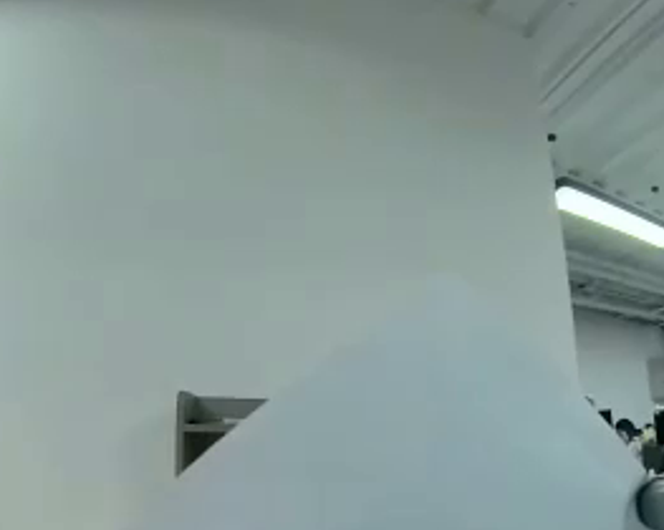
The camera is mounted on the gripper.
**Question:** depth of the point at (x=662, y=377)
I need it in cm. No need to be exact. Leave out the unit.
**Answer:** 331

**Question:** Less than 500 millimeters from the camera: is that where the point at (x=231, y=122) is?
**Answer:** nope

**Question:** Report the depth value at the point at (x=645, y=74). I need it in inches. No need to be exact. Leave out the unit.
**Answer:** 57

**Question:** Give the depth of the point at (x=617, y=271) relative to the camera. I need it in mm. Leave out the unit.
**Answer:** 3008

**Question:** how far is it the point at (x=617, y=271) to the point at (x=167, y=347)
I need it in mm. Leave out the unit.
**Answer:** 3761

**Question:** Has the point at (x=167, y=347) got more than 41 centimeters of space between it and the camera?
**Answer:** yep

